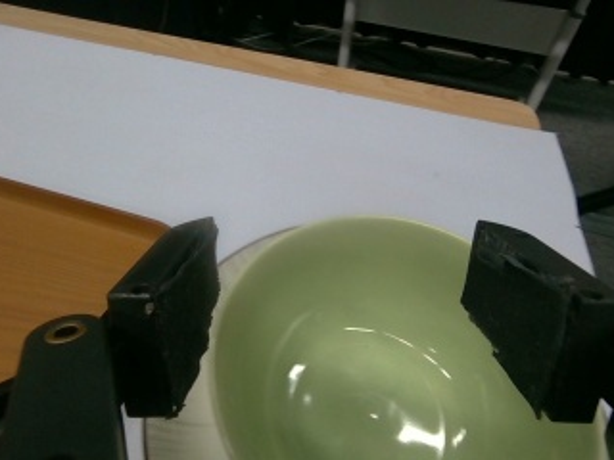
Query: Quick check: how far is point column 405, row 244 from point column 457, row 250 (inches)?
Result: ~0.8in
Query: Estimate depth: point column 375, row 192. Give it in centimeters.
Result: ~30.2cm
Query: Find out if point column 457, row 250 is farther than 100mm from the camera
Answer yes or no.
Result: yes
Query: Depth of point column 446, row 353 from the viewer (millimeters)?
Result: ~182mm
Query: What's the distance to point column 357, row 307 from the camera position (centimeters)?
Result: ~18.6cm
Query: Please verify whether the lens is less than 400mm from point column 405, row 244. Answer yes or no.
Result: yes
